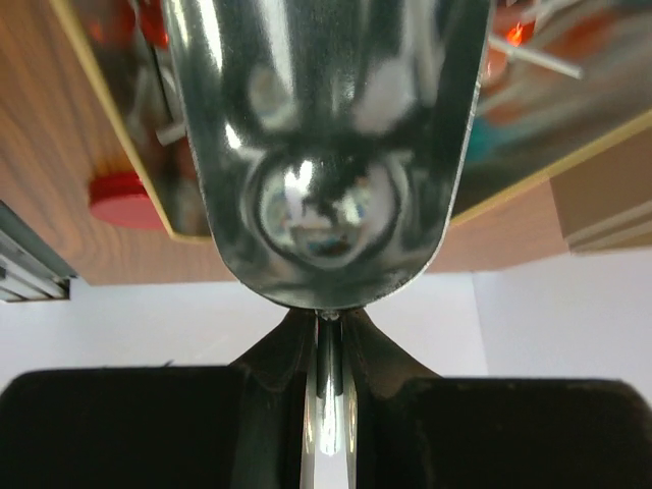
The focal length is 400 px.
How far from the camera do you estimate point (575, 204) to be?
22.0 cm

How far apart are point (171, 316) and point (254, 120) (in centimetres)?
56.8

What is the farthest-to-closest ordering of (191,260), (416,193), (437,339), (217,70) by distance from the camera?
(437,339) > (191,260) > (416,193) > (217,70)

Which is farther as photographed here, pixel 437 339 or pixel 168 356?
pixel 437 339

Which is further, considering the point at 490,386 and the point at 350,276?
the point at 350,276

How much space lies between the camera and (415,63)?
0.090 m

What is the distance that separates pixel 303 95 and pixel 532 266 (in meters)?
0.729

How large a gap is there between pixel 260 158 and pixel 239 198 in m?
0.012

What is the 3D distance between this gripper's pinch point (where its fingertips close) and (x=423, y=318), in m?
0.671

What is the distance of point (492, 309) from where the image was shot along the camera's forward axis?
805 mm

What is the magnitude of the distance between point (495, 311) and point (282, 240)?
2.542ft

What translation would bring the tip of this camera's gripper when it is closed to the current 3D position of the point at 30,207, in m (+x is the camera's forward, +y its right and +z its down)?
(0.089, -0.182, -0.044)

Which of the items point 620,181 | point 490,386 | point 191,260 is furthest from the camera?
point 191,260

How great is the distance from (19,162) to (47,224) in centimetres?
10.0

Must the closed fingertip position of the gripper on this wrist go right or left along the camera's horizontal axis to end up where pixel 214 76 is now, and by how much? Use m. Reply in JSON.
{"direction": "left", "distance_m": 0.025}

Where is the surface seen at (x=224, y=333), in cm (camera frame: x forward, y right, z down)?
(62.7, -17.2, 12.9)

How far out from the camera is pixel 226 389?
0.121 ft

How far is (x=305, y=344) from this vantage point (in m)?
0.097

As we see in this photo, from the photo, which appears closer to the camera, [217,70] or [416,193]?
[217,70]

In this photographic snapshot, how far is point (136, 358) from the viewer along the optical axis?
570mm

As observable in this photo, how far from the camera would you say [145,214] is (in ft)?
0.752

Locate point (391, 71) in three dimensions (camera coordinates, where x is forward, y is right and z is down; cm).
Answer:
(9.1, 1.3, -4.1)

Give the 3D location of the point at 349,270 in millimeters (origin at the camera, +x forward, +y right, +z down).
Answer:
(113, 4, 6)

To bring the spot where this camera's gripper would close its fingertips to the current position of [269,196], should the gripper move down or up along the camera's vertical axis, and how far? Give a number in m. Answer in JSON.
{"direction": "up", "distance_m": 0.032}

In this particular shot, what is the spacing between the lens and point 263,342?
0.097 metres

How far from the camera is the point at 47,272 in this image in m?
0.433

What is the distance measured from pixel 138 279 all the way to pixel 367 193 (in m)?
0.464
